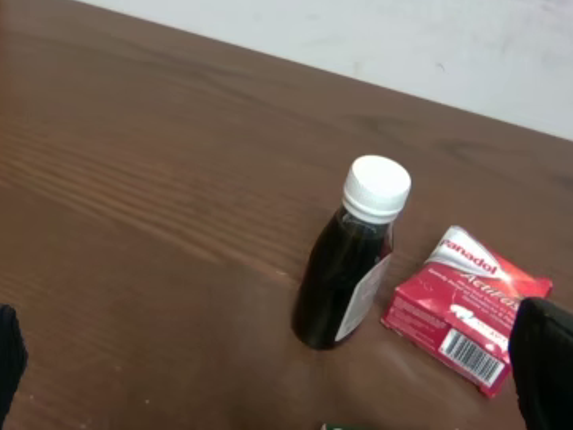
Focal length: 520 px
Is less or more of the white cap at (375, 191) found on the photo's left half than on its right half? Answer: less
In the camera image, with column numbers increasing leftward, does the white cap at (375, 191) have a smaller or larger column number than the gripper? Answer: smaller
